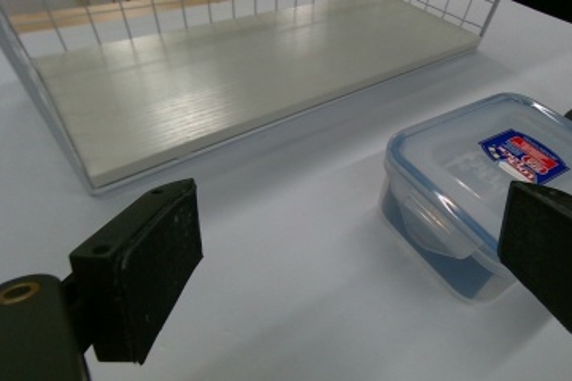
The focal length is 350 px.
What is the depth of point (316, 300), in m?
0.175
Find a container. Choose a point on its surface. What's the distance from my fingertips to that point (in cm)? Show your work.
Where the fingertips would meet: pixel (345, 210), depth: about 11.2 cm
Container: pixel (502, 140), depth: about 18.4 cm
Forward = object depth - fingertip depth = 18.4 - 11.2 = 7.2 cm
Right of the fingertips: about 9.1 cm
Down from the fingertips: about -3.3 cm
Straight-line distance = sqrt(forward^2 + right^2 + down^2) = sqrt(7.2^2 + 9.1^2 + (-3.3)^2) = 12.1 cm
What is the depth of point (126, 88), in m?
0.262
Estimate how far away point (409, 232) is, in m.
0.196
